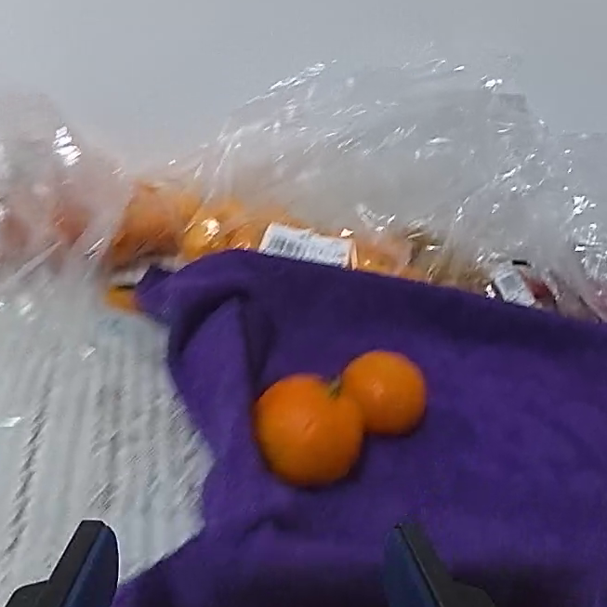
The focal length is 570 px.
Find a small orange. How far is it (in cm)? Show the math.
Position in the image: (386, 382)
Edges: (363, 354), (412, 429)
Span in the image = √((412 - 363)² + (429 - 354)²) = 90 px
Real span ≈ 4.0 cm
Depth = focal length · real span / span in the image = 570 · 4.0 / 90 = 25.3 cm
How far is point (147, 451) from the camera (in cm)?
22.4
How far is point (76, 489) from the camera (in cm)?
19.9
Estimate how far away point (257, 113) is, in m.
0.377
